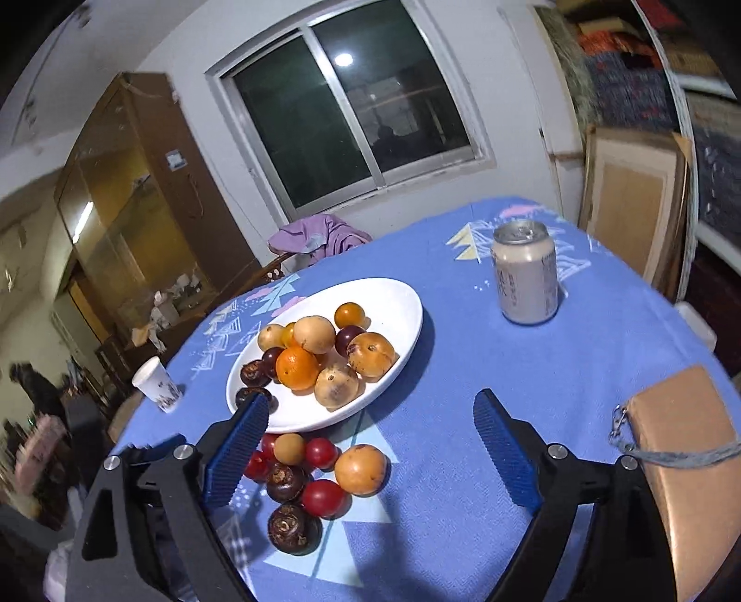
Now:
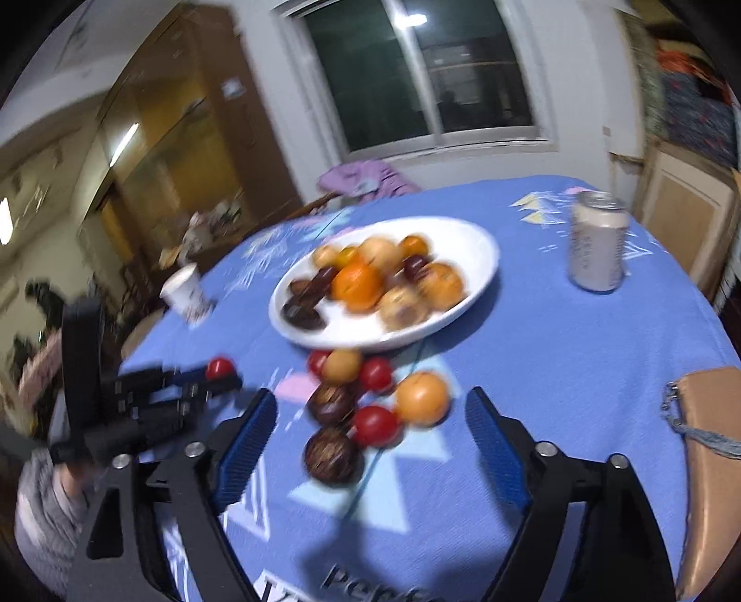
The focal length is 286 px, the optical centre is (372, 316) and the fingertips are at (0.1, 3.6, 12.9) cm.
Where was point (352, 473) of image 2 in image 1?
[307, 541]
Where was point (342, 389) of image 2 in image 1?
[290, 470]
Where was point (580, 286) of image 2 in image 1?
[515, 322]
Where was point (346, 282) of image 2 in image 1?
[285, 365]
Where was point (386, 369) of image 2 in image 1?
[327, 446]
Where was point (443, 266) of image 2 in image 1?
[371, 336]
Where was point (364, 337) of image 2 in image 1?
[304, 420]
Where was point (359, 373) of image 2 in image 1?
[303, 454]
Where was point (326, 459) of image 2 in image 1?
[285, 531]
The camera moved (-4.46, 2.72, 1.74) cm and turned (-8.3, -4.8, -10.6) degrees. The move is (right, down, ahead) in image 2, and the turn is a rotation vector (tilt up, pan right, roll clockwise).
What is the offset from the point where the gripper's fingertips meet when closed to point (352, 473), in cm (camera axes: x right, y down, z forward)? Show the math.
In image 1: (307, 541)
Lens distortion: too large to triangulate
Depth ≈ 16.2 cm
Right of the camera ≈ -1.3 cm
Down from the camera ≈ 10.0 cm
From the fingertips = (right, down, depth) − fingertips = (-1.3, 10.0, 16.2) − (0.1, 3.6, 12.9) = (-1.4, 6.4, 3.3) cm
Is that point where the fingertips would close? no
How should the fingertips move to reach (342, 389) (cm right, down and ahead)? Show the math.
In image 1: (290, 470)
Lens distortion: too large to triangulate
Depth ≈ 20.8 cm
Right of the camera ≈ -2.2 cm
Down from the camera ≈ 5.5 cm
From the fingertips = (right, down, depth) − fingertips = (-2.2, 5.5, 20.8) − (0.1, 3.6, 12.9) = (-2.3, 1.9, 7.9) cm
Is that point where the fingertips would close? no
